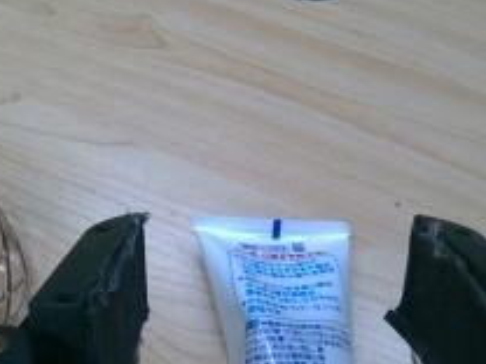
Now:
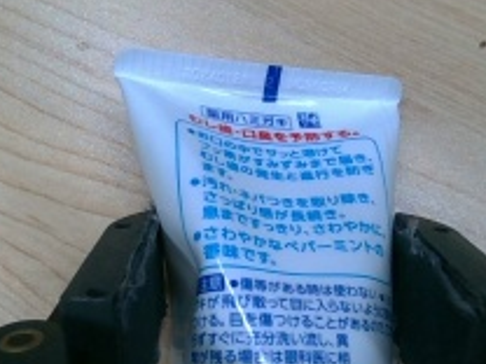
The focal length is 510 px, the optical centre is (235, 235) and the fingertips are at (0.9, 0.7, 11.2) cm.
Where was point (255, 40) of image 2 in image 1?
[269, 207]
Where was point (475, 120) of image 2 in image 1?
[397, 245]
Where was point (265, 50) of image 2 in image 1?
[274, 212]
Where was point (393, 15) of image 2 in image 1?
[346, 191]
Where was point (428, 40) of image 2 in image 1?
[367, 204]
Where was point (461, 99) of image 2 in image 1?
[388, 234]
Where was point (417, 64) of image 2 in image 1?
[361, 216]
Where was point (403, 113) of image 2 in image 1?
[353, 242]
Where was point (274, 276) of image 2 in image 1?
[284, 320]
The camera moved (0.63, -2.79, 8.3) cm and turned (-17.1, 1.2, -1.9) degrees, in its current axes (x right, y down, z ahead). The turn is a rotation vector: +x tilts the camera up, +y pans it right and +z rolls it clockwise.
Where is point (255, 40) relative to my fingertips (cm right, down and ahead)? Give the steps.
Same point in image 1: (269, 207)
Lens distortion: small
Without the rotation = (269, 207) rotated by (17.1, -1.2, 1.9) degrees = (264, 48)
Parallax in x = 264 - 255 = 9 px, too small to triangulate
Depth ≈ 12.1 cm
Right of the camera = (x - centre x) × depth / focal length = (255 - 235) × 12.1 / 510 = 0.5 cm
Down from the camera = (y - centre y) × depth / focal length = (40 - 235) × 12.1 / 510 = -4.6 cm
Offset = (right, down, depth) - fingertips = (0.5, -4.6, 12.1) - (0.9, 0.7, 11.2) = (-0.4, -5.3, 0.9) cm
Between the fingers? no
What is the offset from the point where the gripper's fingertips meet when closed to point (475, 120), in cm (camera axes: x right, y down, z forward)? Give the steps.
Same point in image 1: (397, 245)
Lens distortion: small
Without the rotation = (397, 245) rotated by (17.1, -1.2, 1.9) degrees = (393, 95)
Parallax in x = 393 - 475 = -82 px
Pixels from centre = 393 - 235 = 158 px
Depth = (focal length × move right - pixels from centre × move ahead) / parallax = (510 × 0.63 - 158 × 8.3) / (-82) = (321.3 - 1311.4) / (-82) = -990.1 / (-82) = 12.1 cm
Right of the camera = (x - centre x) × depth / focal length = (475 - 235) × 12.1 / 510 = 5.7 cm
Down from the camera = (y - centre y) × depth / focal length = (120 - 235) × 12.1 / 510 = -2.7 cm
Offset = (right, down, depth) - fingertips = (5.7, -2.7, 12.1) - (0.9, 0.7, 11.2) = (4.8, -3.4, 0.9) cm
Between the fingers? no
